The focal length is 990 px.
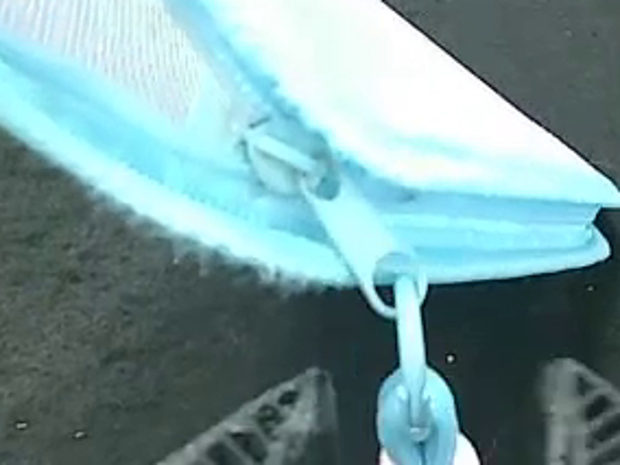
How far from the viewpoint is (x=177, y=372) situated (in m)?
0.249

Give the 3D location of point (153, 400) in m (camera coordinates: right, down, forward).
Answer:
(-0.037, 0.040, 0.244)

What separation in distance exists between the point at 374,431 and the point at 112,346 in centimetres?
6.9

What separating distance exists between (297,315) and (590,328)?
0.260 feet

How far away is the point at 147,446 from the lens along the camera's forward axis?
0.777 feet

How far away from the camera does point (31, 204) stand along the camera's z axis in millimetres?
277

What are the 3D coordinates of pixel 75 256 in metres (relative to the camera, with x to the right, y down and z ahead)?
(-0.061, 0.006, 0.268)

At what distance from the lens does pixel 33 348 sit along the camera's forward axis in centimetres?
25.1

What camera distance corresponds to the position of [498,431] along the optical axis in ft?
0.796

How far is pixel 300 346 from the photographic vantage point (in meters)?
0.254

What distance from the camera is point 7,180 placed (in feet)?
0.924

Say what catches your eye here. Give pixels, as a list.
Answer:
- zip slider (287, 162)

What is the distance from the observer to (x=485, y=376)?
25.2cm
